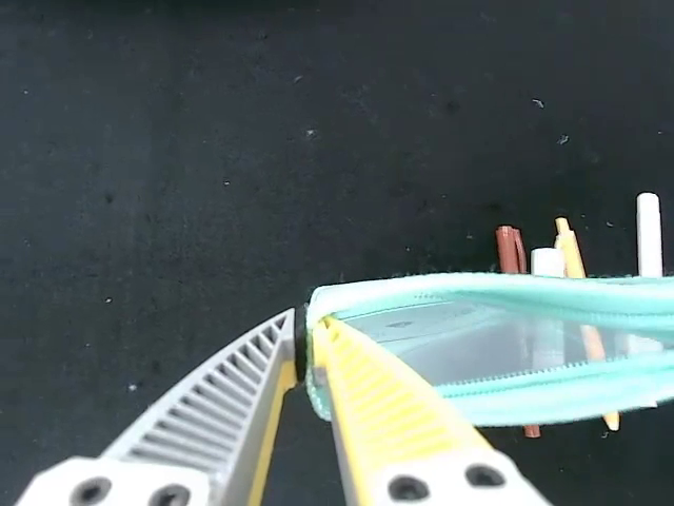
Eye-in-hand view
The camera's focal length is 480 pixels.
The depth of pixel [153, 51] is 0.364 m.
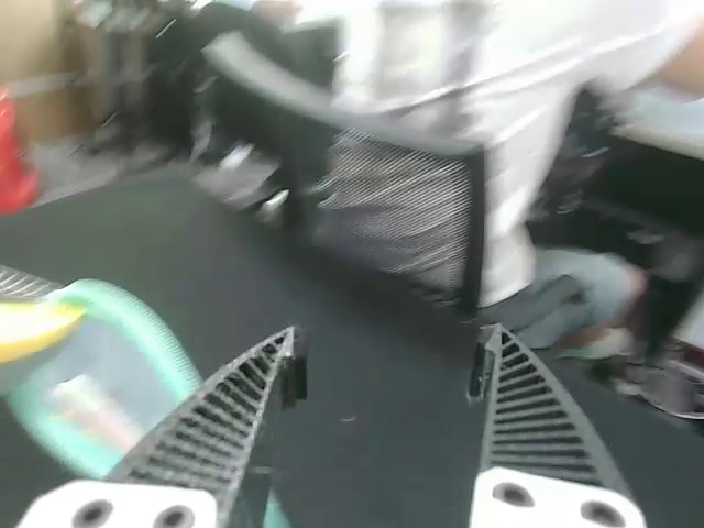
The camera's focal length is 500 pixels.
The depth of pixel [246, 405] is 0.100 m.
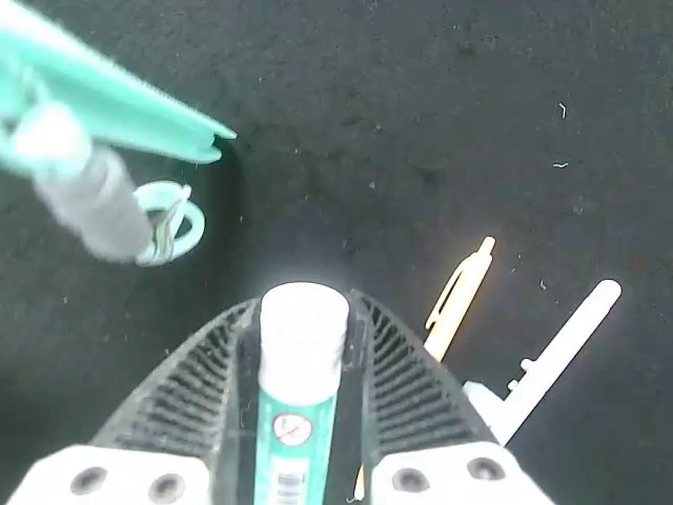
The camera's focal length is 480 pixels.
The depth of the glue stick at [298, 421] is 0.129 m.
